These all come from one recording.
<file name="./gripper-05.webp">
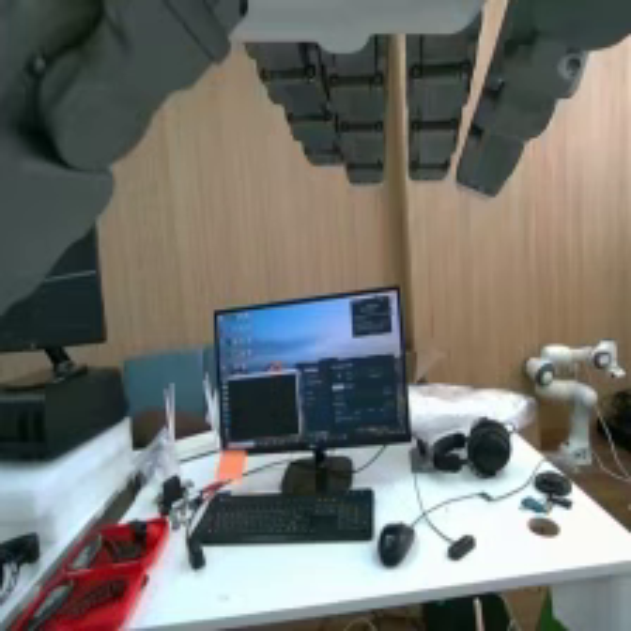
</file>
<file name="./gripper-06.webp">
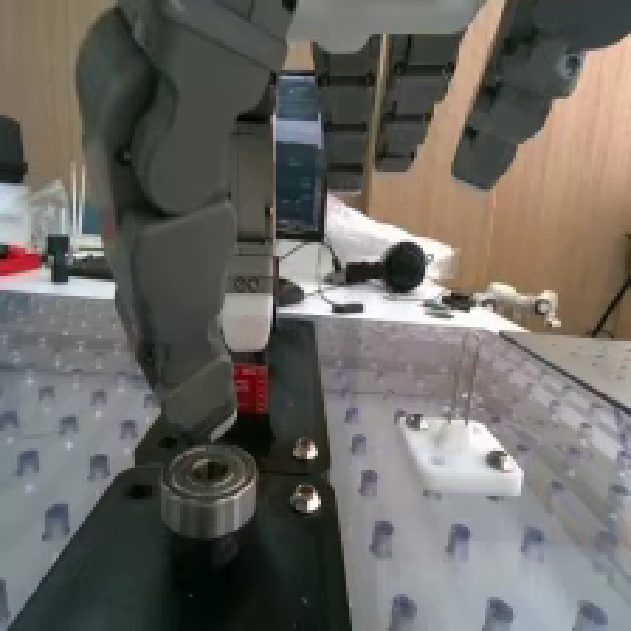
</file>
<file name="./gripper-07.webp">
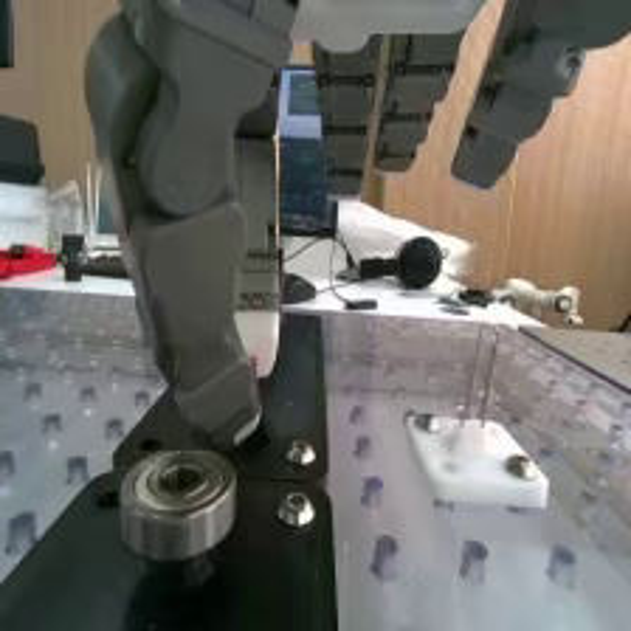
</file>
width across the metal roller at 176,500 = 2.3 cm.
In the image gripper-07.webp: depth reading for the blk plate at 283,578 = 8.4 cm.
